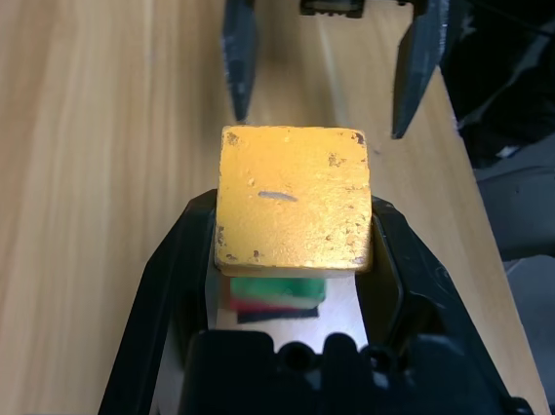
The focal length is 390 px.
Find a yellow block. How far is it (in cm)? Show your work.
Pixel: (295, 208)
Edges: (217, 200), (371, 204)
Size in the image = sqrt((371 - 217)**2 + (204 - 200)**2) = 154 px
Physical size ~ 4.1 cm
Depth = focal length * physical size / size in the image = 390 * 4.1 / 154 = 10.4 cm
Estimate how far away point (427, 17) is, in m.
0.172
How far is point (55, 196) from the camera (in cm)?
25.4
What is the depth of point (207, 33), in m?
0.314
